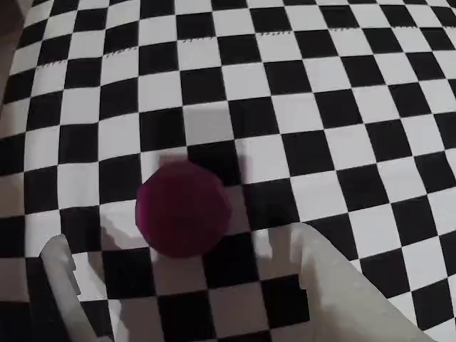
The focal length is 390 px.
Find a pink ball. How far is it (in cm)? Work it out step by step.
Position in the image: (182, 206)
Opposite edges: (149, 244), (216, 177)
Size in pixels = √((216 − 149)² + (244 − 177)²) = 95 px
Actual size ≈ 3.3 cm
Depth = focal length × actual size / size in pixels = 390 × 3.3 / 95 = 13.5 cm
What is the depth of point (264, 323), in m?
0.140
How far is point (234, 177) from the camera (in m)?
0.162
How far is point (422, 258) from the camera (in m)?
0.152
